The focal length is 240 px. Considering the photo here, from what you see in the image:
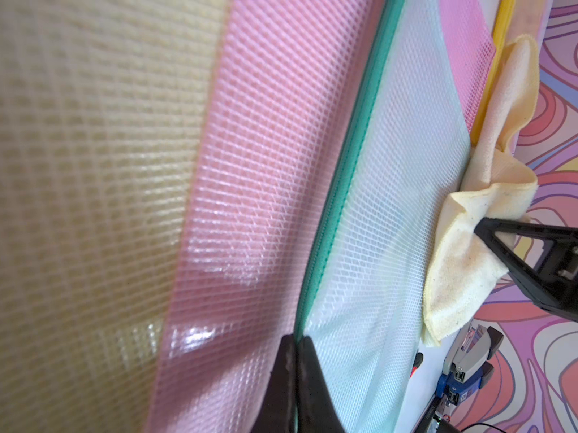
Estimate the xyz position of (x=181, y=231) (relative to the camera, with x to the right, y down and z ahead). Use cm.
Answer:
(-2.8, 0.4, 6.4)

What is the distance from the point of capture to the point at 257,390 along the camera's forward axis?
0.10m

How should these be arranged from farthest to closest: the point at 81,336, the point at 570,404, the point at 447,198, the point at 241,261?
1. the point at 570,404
2. the point at 447,198
3. the point at 241,261
4. the point at 81,336

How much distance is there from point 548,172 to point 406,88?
2.049ft

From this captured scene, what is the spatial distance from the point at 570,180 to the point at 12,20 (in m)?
0.74

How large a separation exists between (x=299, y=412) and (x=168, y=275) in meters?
0.05

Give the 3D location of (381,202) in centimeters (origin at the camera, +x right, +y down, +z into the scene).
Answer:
(4.4, -0.6, 11.4)

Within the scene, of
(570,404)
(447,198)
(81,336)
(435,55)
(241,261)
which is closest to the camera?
(81,336)

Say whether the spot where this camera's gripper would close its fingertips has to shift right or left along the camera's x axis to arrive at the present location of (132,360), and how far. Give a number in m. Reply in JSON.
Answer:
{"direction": "left", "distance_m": 0.044}

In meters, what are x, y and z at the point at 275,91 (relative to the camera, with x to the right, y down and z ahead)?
(-0.004, -0.033, 0.069)

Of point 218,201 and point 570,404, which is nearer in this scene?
point 218,201

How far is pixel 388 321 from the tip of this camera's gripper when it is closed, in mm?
100

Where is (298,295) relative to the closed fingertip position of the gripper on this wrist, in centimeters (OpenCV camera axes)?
(0.3, -1.7, 1.0)

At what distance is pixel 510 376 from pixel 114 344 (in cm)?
80.6

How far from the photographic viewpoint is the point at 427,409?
0.40m

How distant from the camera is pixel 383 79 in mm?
94

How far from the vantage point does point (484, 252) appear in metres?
0.23

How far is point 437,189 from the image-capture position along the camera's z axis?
187 millimetres

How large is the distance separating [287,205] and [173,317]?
48 mm

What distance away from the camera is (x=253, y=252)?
0.08 metres

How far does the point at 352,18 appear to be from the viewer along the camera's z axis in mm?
80

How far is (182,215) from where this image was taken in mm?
63

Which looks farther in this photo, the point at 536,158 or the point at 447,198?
the point at 536,158

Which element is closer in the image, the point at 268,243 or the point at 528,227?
the point at 268,243

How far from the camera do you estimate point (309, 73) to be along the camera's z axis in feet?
0.25

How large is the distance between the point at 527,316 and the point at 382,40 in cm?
71.2

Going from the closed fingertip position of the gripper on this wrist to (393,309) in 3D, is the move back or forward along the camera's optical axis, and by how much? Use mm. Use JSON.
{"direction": "forward", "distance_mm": 75}
